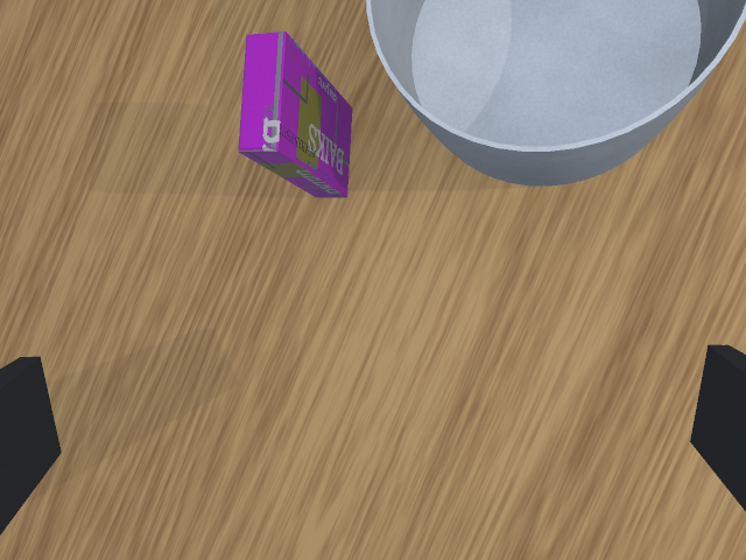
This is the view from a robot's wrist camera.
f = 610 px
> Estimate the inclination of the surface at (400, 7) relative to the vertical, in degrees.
4°
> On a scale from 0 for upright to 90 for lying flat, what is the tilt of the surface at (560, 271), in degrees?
90°
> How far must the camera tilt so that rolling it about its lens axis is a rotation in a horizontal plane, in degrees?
16°
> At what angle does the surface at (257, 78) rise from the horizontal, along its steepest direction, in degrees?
0°
